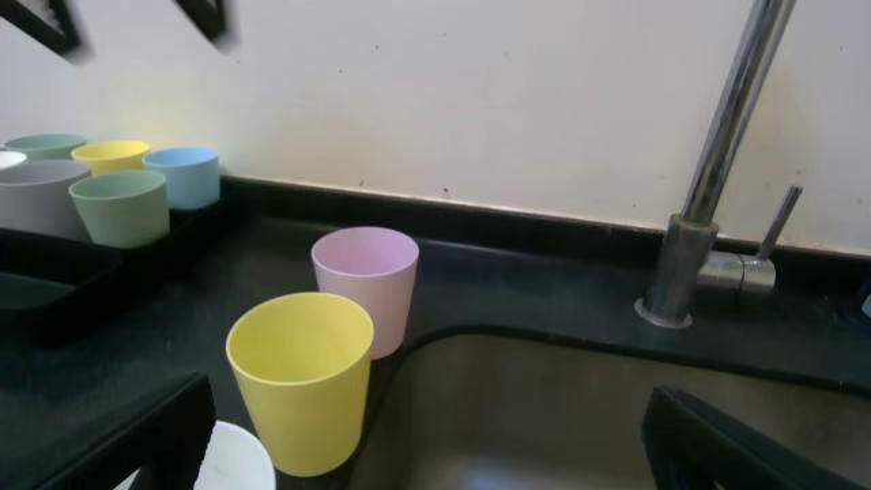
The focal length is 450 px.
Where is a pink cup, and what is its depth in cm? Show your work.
Position in the image: (365, 286)
Edge pixels: (319, 286), (411, 298)
Size in the image = sqrt((411 - 319)^2 + (298 - 286)^2) = 93 px
True size: about 6.6 cm
Distance from the camera = focal length * true size / size in the image = 450 * 6.6 / 93 = 31.9 cm
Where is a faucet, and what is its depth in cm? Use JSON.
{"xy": [708, 177], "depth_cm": 33.6}
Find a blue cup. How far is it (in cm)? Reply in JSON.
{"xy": [181, 174], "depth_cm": 45.2}
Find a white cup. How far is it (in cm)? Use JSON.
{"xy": [238, 456], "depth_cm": 17.3}
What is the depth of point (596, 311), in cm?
39.3
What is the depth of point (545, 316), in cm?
38.5
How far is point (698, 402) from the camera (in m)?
0.084
